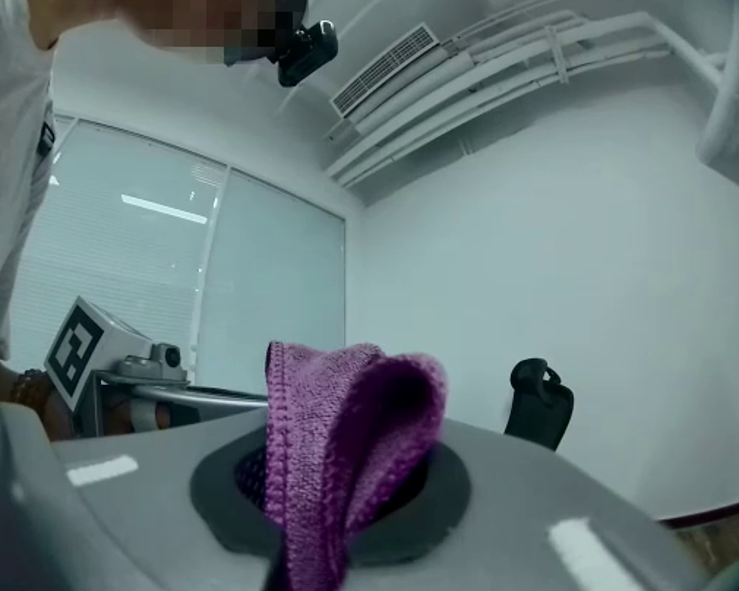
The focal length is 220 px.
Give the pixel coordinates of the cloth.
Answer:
(335, 464)

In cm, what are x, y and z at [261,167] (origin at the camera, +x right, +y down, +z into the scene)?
(-83.5, -102.2, 148.3)

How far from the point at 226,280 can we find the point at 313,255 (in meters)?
0.731

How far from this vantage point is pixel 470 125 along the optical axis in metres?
1.670

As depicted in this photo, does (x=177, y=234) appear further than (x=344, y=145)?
No

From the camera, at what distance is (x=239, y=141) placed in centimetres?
135.9

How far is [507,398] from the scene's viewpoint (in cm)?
124.6

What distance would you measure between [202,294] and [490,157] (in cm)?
230.1

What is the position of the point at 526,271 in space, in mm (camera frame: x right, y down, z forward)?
(1023, -154, 1315)

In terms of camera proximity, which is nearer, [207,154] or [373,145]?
[207,154]

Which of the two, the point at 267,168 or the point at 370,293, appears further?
the point at 370,293

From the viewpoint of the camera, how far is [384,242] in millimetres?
2114

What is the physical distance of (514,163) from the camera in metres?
1.415

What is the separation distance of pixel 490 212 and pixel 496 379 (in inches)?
45.75

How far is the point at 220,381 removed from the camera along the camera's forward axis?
3.541 ft

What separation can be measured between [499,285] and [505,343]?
0.376 meters

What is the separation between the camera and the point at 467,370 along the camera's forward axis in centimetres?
144.3

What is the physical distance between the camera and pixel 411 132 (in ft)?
5.189
